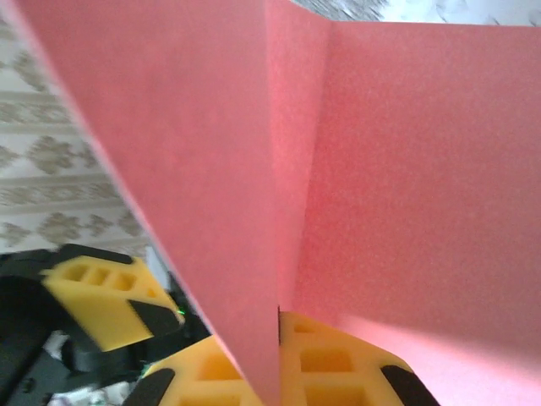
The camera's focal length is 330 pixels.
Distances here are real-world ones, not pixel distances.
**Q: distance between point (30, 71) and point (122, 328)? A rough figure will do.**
54 cm

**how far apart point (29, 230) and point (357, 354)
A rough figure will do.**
70 cm

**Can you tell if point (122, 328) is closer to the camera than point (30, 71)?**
yep

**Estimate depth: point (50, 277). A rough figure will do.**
15 cm

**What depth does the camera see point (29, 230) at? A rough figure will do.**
59 cm

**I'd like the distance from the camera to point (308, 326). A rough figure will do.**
8 cm

